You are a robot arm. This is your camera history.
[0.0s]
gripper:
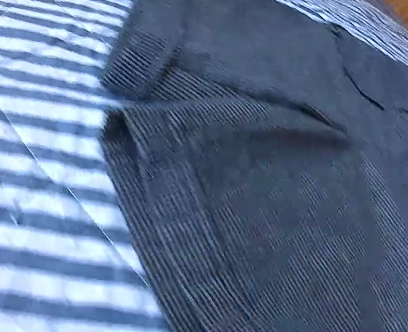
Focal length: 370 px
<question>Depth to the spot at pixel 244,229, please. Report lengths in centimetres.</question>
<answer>Along the camera's viewing axis, the spot at pixel 244,229 is 21.0 centimeters out.</answer>
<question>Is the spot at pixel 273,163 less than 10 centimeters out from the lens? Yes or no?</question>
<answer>No.</answer>
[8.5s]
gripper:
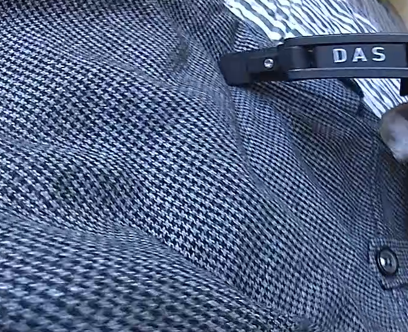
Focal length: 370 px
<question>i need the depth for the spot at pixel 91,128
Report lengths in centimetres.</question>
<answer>In camera coordinates, the spot at pixel 91,128 has a depth of 12.3 centimeters.</answer>
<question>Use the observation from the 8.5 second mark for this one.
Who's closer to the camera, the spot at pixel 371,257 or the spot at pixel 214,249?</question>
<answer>Comparing the spot at pixel 371,257 with the spot at pixel 214,249, the nearer to the camera is the spot at pixel 214,249.</answer>
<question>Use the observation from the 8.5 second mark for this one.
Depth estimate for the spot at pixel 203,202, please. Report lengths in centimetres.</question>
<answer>Along the camera's viewing axis, the spot at pixel 203,202 is 12.8 centimeters out.</answer>
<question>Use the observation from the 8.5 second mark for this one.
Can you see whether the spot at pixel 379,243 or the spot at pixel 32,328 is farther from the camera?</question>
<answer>Between the spot at pixel 379,243 and the spot at pixel 32,328, the object deeper in the scene is the spot at pixel 379,243.</answer>
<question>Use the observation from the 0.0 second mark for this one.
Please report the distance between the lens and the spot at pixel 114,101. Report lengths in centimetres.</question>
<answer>From where the picture was taken, the spot at pixel 114,101 is about 23.3 centimeters away.</answer>
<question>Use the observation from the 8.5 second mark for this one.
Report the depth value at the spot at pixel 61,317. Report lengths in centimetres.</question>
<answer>The spot at pixel 61,317 sits 6.6 centimeters from the camera.</answer>
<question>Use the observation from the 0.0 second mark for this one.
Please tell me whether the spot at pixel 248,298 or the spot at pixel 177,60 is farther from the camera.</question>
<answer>Given the spot at pixel 248,298 and the spot at pixel 177,60, the farther one from the lens is the spot at pixel 177,60.</answer>
